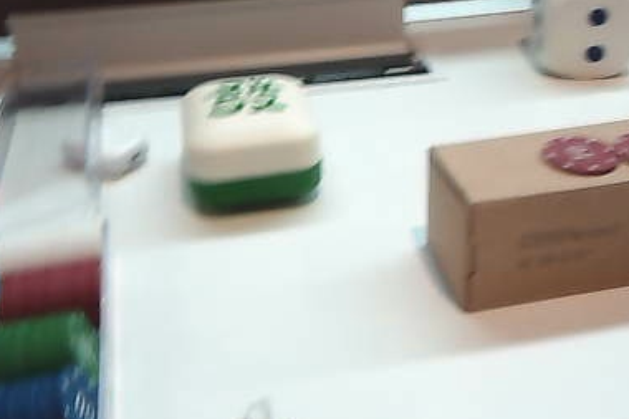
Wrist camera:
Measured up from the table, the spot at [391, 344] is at 0.000 m.
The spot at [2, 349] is 0.040 m above the table.
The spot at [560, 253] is 0.028 m above the table.
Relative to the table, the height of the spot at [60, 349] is 0.037 m.
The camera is 0.265 m above the table.
